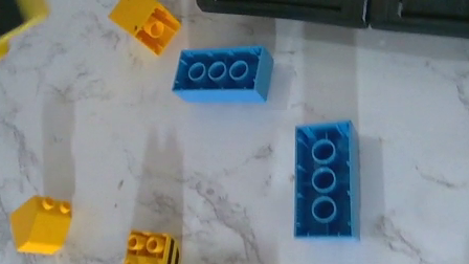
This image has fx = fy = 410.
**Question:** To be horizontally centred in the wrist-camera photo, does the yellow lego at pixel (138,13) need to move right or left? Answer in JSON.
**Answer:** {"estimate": "right"}

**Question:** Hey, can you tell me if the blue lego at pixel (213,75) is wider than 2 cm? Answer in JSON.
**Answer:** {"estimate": true}

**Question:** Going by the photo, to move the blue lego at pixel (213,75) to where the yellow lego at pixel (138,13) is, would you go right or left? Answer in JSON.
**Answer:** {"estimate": "left"}

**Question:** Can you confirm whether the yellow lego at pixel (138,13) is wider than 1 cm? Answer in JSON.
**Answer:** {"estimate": true}

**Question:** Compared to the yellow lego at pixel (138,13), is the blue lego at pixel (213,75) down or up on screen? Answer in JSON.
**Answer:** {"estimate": "down"}

